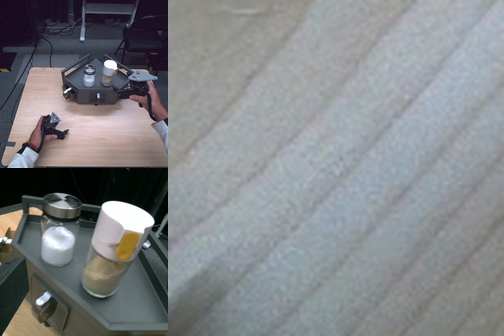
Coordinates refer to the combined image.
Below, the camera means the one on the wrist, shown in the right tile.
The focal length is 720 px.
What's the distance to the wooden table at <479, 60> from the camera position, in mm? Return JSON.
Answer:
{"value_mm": 82}
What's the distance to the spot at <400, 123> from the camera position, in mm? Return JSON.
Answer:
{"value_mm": 80}
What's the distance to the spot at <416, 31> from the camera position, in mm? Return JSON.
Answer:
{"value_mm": 85}
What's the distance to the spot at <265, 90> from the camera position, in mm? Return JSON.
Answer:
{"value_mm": 84}
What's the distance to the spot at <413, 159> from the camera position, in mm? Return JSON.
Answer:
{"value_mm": 78}
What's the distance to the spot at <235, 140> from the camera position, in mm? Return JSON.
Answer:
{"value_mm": 82}
